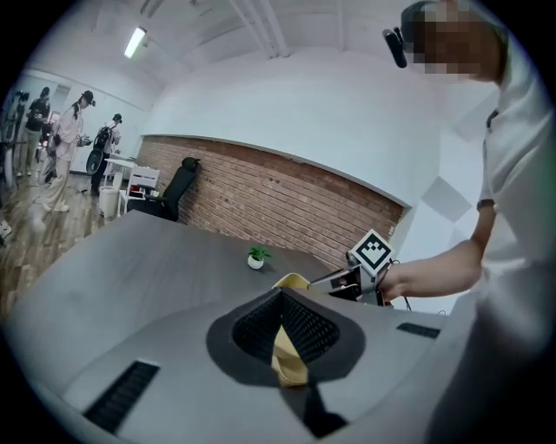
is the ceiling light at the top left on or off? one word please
on
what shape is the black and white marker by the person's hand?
square, tilted like a diamond
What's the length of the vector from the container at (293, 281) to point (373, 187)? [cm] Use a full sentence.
Going straight from the container at (293, 281) to point (373, 187) covers 92.3 centimetres.
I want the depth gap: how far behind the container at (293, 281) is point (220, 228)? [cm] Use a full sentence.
The additional distance from the camera to point (220, 228), beyond the container at (293, 281), is 105.5 centimetres.
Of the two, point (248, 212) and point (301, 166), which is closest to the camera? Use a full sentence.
Checking point (248, 212) against point (301, 166), the one with less depth is point (301, 166).
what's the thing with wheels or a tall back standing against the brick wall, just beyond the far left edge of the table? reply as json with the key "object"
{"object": "black office chair"}
